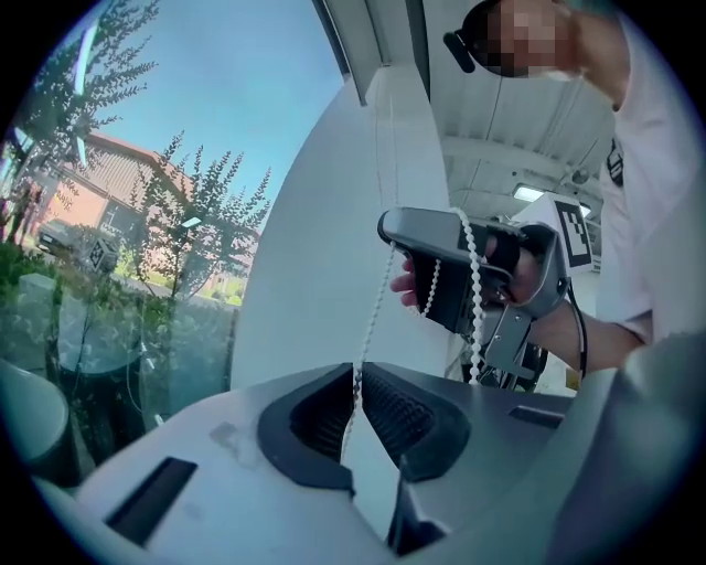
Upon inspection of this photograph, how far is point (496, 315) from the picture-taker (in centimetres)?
11.2

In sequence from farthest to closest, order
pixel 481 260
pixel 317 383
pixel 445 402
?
pixel 481 260, pixel 317 383, pixel 445 402

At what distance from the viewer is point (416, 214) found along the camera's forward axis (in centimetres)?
11.5

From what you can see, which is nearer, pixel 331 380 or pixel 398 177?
pixel 331 380

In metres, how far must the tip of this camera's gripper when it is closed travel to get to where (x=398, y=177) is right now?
0.32

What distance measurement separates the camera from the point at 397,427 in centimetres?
6.7

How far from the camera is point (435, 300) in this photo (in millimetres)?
160

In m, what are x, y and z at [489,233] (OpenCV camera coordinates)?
(0.097, -0.036, 0.098)

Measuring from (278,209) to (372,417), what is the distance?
16.11 inches

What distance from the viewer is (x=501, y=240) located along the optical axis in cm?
9.7

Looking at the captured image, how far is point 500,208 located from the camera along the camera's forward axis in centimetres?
168.9

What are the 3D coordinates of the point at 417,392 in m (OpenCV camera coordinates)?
(0.027, 0.047, 0.062)

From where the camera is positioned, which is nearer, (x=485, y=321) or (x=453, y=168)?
(x=485, y=321)

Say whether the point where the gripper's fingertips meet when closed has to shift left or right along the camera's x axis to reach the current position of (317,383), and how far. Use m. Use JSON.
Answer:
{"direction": "left", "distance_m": 0.026}

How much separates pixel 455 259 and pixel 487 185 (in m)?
2.28

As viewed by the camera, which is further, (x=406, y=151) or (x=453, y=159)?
(x=453, y=159)

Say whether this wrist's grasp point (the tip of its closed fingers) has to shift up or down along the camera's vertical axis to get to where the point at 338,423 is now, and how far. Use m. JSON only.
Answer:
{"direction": "down", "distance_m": 0.025}

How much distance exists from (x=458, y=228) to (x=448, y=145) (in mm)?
1757

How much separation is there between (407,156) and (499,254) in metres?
0.31

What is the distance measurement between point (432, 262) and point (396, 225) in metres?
0.06

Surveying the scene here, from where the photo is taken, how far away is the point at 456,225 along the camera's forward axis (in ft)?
0.34

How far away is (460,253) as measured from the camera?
10.8cm

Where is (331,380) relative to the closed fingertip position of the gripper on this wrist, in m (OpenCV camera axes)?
(-0.020, -0.004, -0.033)

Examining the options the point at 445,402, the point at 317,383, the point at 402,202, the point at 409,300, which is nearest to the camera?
the point at 445,402

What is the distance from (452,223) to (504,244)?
1.74 inches

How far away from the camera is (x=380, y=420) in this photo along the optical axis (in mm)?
81

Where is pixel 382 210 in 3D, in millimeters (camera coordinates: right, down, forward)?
(49, -128, 277)
